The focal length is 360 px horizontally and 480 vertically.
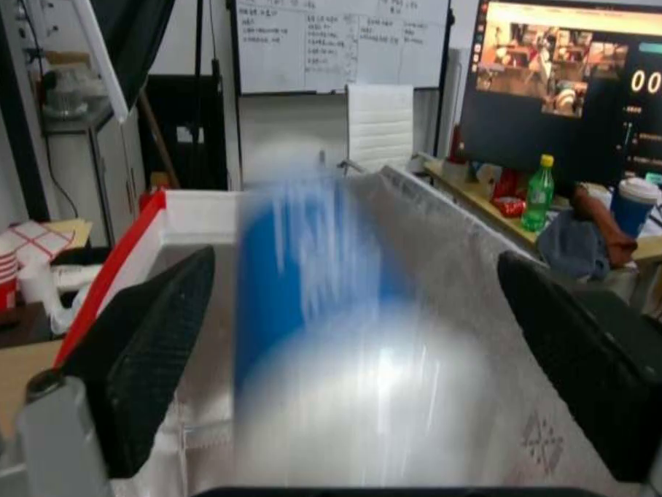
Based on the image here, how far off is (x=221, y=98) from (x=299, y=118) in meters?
0.565

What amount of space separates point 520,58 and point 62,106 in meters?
1.662

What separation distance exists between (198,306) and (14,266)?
1069mm

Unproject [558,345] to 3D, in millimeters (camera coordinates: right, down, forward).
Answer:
(61, 20, 95)

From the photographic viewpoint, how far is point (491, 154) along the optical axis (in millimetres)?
1129

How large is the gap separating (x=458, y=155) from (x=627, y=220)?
0.475 m

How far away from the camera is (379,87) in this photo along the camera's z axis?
1.872m

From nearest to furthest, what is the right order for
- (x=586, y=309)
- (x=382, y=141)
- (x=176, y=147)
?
(x=586, y=309) < (x=382, y=141) < (x=176, y=147)

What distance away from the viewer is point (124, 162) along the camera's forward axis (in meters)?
1.898

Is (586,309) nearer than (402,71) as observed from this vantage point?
Yes

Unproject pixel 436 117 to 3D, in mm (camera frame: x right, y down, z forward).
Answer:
(836, -785, 2814)

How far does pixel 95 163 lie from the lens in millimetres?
1435

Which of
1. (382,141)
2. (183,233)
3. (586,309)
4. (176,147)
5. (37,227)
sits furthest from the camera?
(176,147)

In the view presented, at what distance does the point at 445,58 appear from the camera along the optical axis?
258.3 centimetres

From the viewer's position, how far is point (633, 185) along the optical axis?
0.981m

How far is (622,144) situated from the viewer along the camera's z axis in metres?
1.063

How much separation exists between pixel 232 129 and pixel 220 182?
301 millimetres

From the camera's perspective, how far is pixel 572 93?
1.059 metres

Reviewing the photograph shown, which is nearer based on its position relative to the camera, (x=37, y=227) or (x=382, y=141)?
(x=37, y=227)

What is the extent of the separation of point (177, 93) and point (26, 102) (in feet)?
4.316

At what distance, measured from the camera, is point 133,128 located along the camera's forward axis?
2118 millimetres

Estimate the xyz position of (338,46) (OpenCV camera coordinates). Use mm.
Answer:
(48, -997, 2310)
